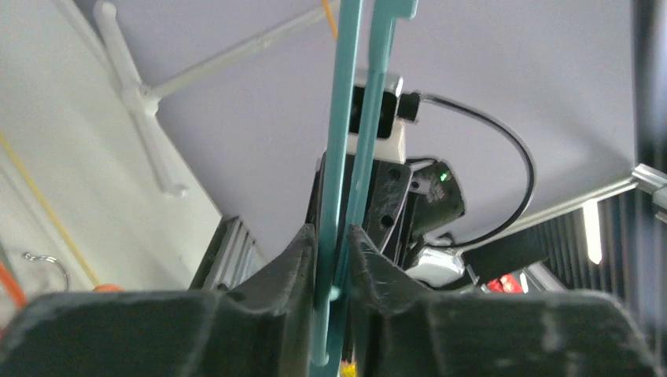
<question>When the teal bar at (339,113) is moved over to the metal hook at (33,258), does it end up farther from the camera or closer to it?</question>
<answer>farther</answer>
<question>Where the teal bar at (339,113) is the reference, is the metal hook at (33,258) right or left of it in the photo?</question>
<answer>left</answer>
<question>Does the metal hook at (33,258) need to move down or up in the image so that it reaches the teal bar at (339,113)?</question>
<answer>up</answer>
